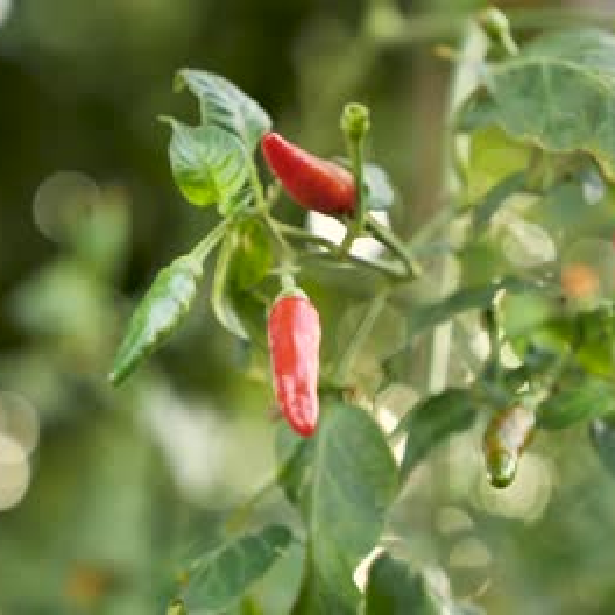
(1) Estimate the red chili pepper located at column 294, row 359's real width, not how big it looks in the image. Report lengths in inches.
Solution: 0.4in.
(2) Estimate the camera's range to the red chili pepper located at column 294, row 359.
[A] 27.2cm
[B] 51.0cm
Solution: B
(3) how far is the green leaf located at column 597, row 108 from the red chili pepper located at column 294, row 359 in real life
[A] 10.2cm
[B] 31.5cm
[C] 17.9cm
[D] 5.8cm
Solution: A
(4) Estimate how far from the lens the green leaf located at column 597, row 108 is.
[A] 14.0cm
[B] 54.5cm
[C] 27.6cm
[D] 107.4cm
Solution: B
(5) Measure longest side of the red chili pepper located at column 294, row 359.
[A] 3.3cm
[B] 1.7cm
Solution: A
